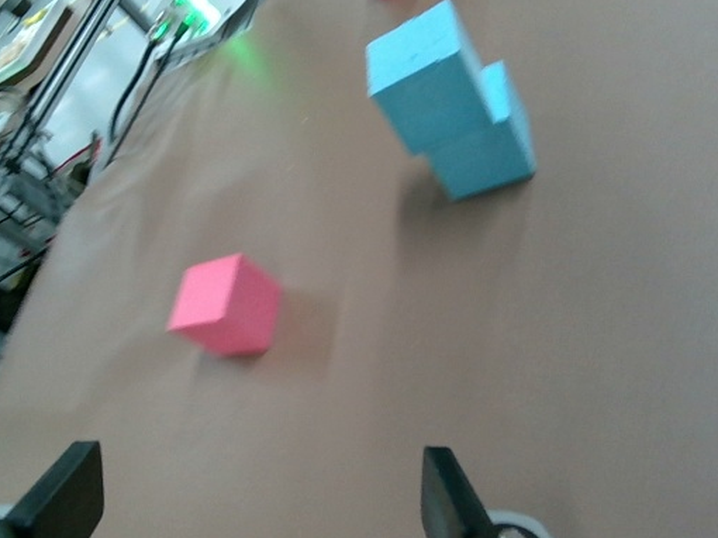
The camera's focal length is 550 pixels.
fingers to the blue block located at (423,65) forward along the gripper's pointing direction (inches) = 6.8
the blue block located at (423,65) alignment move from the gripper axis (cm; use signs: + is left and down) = -8.3, -15.4
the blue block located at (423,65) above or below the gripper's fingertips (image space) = above
